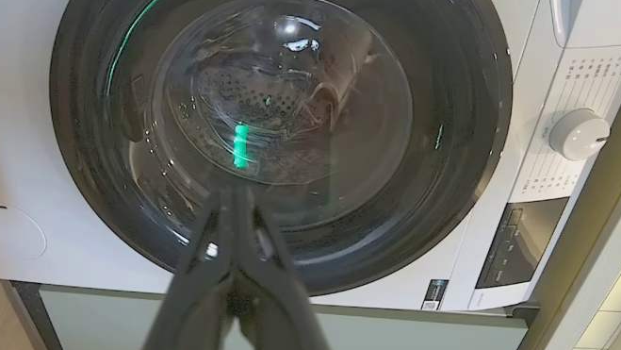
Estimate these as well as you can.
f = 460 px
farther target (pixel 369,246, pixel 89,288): pixel 89,288
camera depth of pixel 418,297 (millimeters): 684
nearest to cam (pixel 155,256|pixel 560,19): pixel 560,19
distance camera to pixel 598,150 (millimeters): 524
